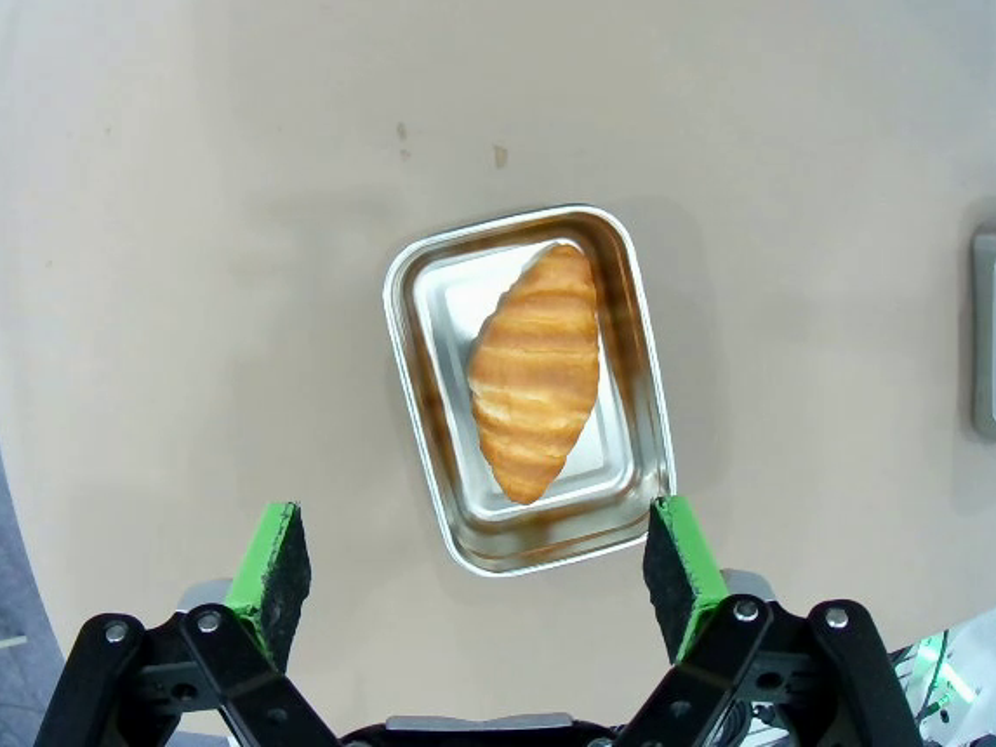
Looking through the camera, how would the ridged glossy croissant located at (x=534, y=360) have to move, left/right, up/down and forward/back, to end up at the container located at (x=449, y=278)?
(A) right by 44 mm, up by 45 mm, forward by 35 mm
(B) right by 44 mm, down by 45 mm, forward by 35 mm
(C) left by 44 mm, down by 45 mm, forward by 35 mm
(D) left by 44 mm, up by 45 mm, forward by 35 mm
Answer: D
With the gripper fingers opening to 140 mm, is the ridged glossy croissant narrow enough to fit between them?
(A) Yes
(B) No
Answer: A
